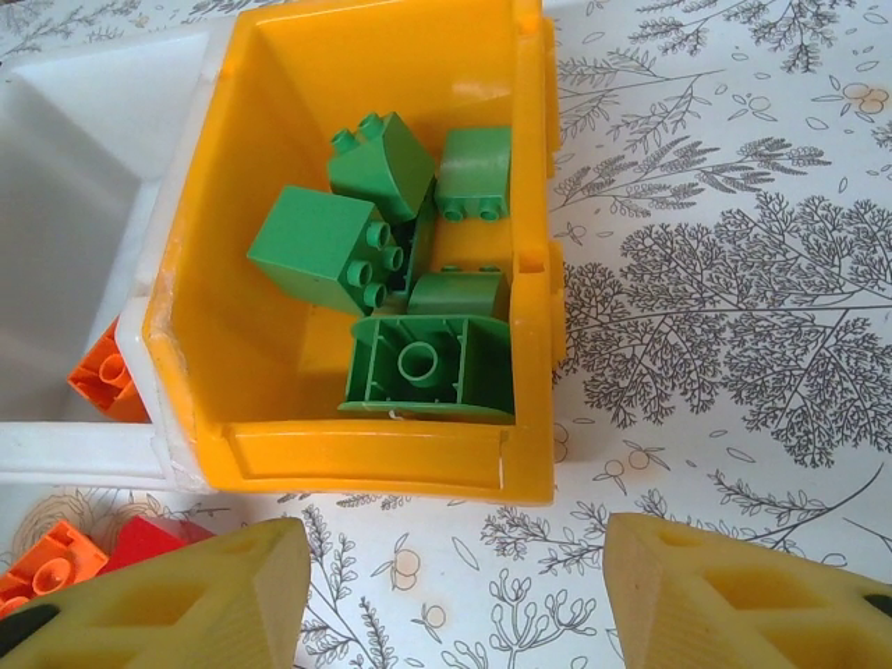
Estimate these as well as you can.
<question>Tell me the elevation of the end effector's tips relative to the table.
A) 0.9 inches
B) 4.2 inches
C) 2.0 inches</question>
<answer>B</answer>
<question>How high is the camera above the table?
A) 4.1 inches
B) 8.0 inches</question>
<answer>B</answer>
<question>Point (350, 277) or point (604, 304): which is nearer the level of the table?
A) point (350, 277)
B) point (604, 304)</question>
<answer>B</answer>
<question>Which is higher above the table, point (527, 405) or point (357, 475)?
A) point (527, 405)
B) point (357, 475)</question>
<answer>A</answer>
